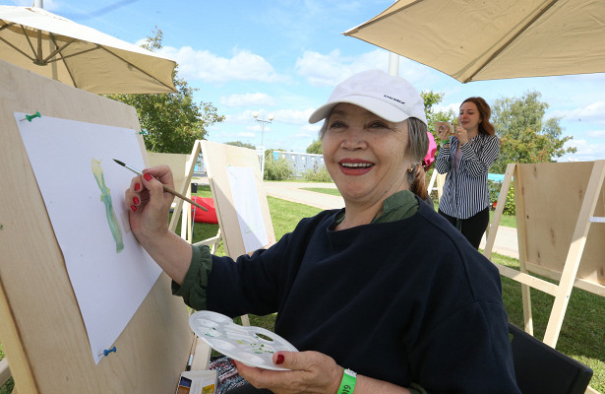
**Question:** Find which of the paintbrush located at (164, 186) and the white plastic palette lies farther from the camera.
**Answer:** the paintbrush

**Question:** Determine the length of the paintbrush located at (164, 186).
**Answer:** 0.20 m

